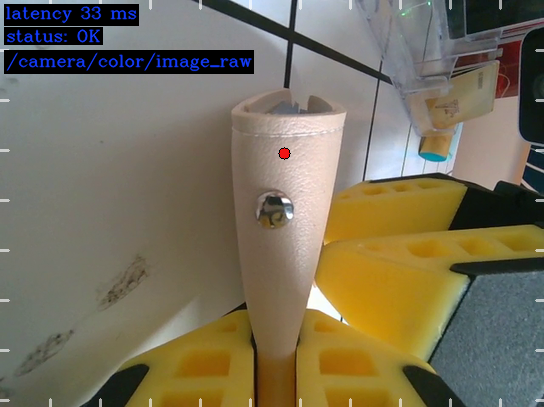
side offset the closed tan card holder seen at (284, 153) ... 0.1 cm to the right.
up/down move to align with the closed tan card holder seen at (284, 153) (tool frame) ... 5.5 cm up.
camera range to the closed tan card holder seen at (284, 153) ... 5.5 cm.
